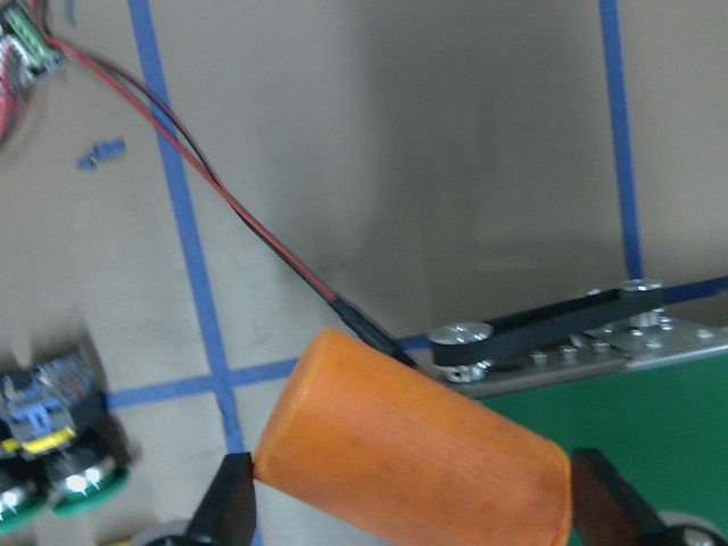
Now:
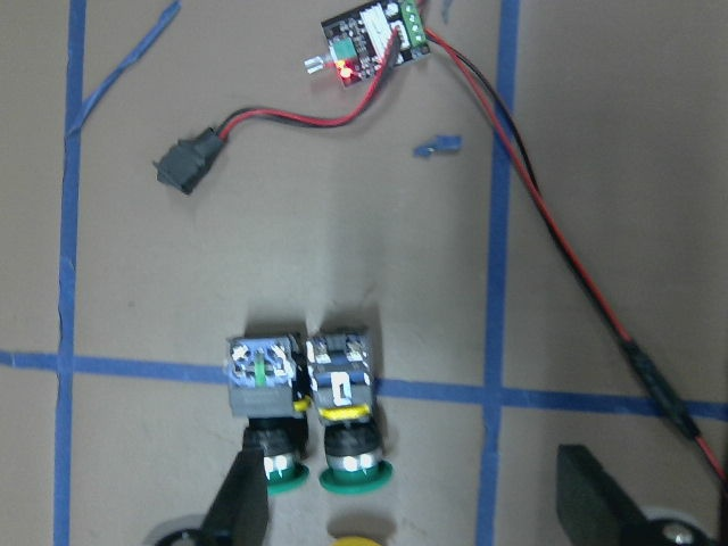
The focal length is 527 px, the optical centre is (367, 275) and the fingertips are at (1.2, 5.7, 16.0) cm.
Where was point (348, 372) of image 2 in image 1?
[41, 402]
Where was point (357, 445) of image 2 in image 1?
[75, 466]
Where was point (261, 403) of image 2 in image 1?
out of view
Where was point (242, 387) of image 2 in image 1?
out of view
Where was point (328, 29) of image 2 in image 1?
out of view
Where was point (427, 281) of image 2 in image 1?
[128, 289]
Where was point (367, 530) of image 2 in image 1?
[124, 533]
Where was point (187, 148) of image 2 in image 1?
out of view
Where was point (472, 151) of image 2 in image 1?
[138, 151]
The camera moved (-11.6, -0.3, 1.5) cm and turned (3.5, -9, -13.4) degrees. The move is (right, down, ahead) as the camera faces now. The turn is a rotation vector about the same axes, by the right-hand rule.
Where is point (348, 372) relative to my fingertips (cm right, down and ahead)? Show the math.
Same point in image 1: (41, 402)
Lens distortion: small
Corrected for the turn = (41, 402) rotated by (-3.5, 9, 13.4) degrees = (121, 360)
Shift in x = 121 - 348 = -227 px
Pixels from centre = 121 - 367 = -246 px
Depth = (focal length * move right - pixels from centre * move ahead) / shift = (527 * (-11.6) - (-246) * 1.5) / (-227) = (-6113.2 - (-369)) / (-227) = -5744.2 / (-227) = 25.3 cm
Right of the camera = (x - centre x) * depth / focal length = (348 - 367) * 25.3 / 527 = -0.9 cm
Down from the camera = (y - centre y) * depth / focal length = (372 - 275) * 25.3 / 527 = 4.7 cm
From the fingertips = (right, down, depth) - fingertips = (-0.9, 4.7, 25.3) - (1.2, 5.7, 16.0) = (-2.1, -1.0, 9.3) cm
Between the fingers? no
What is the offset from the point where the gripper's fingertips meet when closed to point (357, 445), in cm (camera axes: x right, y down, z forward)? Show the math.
Same point in image 1: (75, 466)
Lens distortion: small
Corrected for the turn = (75, 466) rotated by (-3.5, 9, 13.4) degrees = (134, 427)
Shift in x = 134 - 357 = -223 px
Pixels from centre = 134 - 367 = -233 px
Depth = (focal length * move right - pixels from centre * move ahead) / shift = (527 * (-11.6) - (-233) * 1.5) / (-223) = (-6113.2 - (-349.5)) / (-223) = -5763.7 / (-223) = 25.8 cm
Right of the camera = (x - centre x) * depth / focal length = (357 - 367) * 25.8 / 527 = -0.5 cm
Down from the camera = (y - centre y) * depth / focal length = (445 - 275) * 25.8 / 527 = 8.3 cm
From the fingertips = (right, down, depth) - fingertips = (-0.5, 8.3, 25.8) - (1.2, 5.7, 16.0) = (-1.7, 2.6, 9.8) cm
Between the fingers? no
